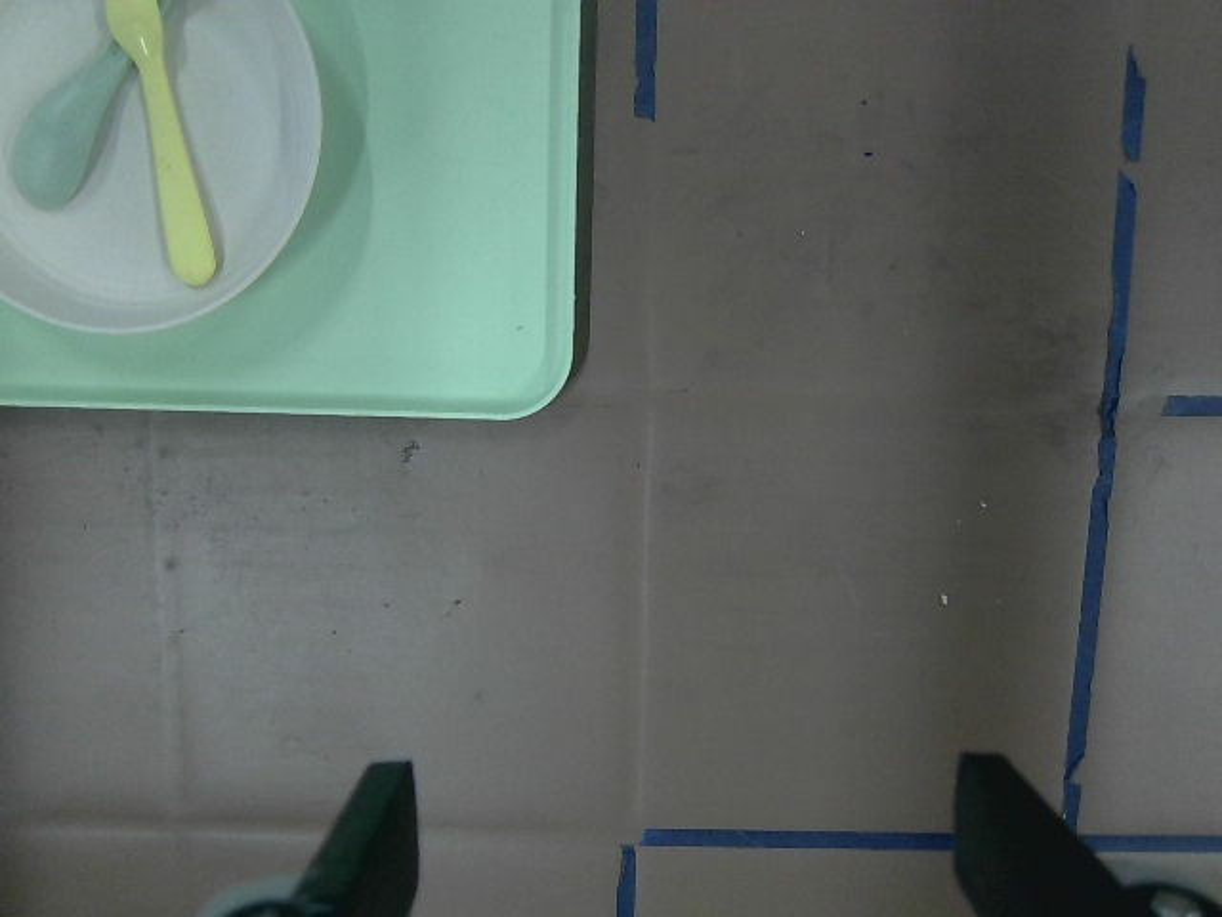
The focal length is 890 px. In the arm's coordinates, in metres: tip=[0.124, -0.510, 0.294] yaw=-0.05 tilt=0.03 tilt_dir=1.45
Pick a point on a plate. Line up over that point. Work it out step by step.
Plate: at (83, 266)
Where the gripper would land: (642, 533)
Error right in the image ≈ -0.271 m
Error up in the image ≈ 0.139 m
Image right, in the arm's axes = (cos(yaw), sin(yaw)) = (cos(-0.05), sin(-0.05)) = (0.999, -0.050)
Image up, in the arm's axes = (-sin(yaw), cos(yaw)) = (0.050, 0.999)
Move = error right · image right + error up · image up = -0.271 · (0.999, -0.050) + 0.139 · (0.050, 0.999) = (-0.264, 0.152) m
New position = tip + move = (0.124, -0.510) + (-0.264, 0.152) = (-0.140, -0.358) m
Length of the move = √((-0.264)² + 0.152²) = 0.305 m
Already lined up (within 0.02 m)? 0.305 ≥ 0.02, so no
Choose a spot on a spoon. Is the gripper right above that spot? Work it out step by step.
Spoon: at (58, 144)
Where the gripper would land: (642, 533)
Error right in the image ≈ -0.276 m
Error up in the image ≈ 0.196 m
Image right, in the arm's axes = (cos(yaw), sin(yaw)) = (cos(-0.05), sin(-0.05)) = (0.999, -0.050)
Image up, in the arm's axes = (-sin(yaw), cos(yaw)) = (0.050, 0.999)
Move = error right · image right + error up · image up = -0.276 · (0.999, -0.050) + 0.196 · (0.050, 0.999) = (-0.266, 0.210) m
New position = tip + move = (0.124, -0.510) + (-0.266, 0.210) = (-0.142, -0.300) m
Length of the move = √((-0.266)² + 0.210²) = 0.339 m
Lined up (within 0.02 m)? 0.339 ≥ 0.02, so no
